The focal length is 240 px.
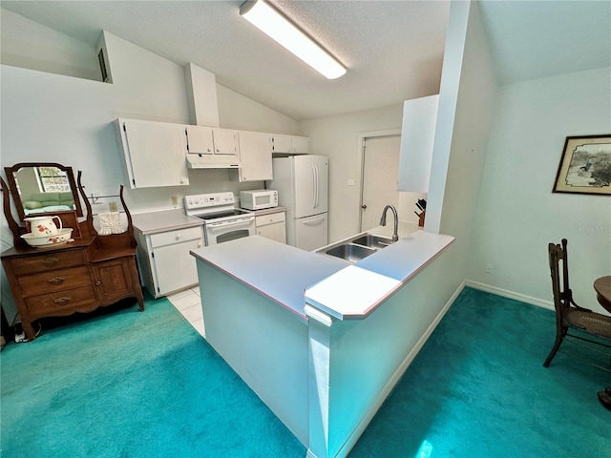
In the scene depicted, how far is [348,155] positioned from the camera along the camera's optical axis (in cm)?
386

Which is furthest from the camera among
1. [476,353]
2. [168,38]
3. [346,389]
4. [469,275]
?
[469,275]

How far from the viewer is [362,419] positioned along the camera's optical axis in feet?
4.46

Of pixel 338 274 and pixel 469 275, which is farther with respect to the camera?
pixel 469 275

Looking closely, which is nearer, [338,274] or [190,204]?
[338,274]

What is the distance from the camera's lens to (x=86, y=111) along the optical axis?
252cm

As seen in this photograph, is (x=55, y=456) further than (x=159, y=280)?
No

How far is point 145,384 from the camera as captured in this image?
5.59 feet

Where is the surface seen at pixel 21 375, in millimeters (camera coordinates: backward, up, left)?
(-1786, -1095, 2122)

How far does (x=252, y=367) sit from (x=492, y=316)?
2398mm

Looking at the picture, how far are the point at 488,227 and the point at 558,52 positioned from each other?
1.66 m

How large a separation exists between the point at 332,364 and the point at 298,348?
0.75 ft

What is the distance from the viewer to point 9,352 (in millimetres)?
2012

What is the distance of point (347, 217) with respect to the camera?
414cm

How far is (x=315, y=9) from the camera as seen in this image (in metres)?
1.84

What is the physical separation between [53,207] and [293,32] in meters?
2.79

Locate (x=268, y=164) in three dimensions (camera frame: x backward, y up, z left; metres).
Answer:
(-3.78, 1.02, 0.58)

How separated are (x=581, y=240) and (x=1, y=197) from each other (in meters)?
5.41

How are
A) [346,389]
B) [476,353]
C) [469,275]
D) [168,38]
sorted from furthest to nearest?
[469,275], [168,38], [476,353], [346,389]

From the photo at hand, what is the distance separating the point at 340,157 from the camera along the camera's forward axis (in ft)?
13.1

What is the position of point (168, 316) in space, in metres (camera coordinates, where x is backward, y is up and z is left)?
(-2.47, -0.90, 1.42)

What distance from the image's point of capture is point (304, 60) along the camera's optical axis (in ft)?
7.89

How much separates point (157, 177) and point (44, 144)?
982 mm
